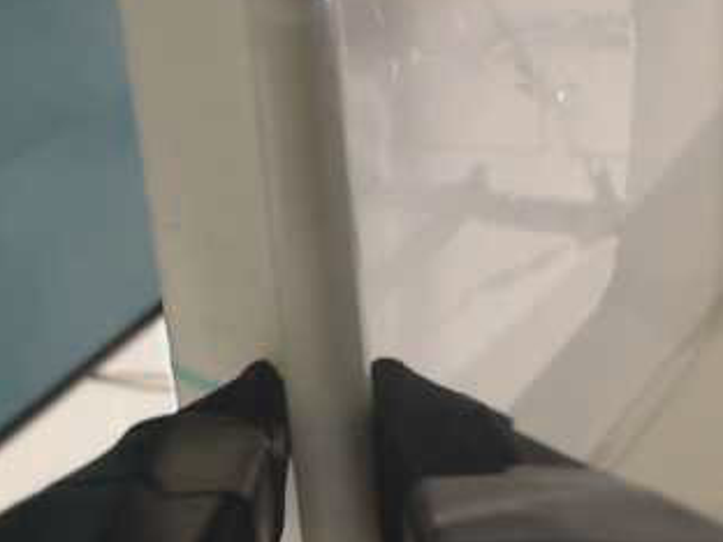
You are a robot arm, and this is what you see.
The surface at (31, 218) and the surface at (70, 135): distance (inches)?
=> Roughly 2.0 inches.
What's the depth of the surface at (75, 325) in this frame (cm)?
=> Roughly 82.7 centimeters.
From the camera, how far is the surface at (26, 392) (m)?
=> Roughly 0.796 meters.
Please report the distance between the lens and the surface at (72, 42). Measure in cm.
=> Roughly 78.9 centimeters.
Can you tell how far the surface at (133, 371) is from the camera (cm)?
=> Roughly 88.2 centimeters.
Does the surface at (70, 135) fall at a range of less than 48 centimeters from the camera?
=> Nope.
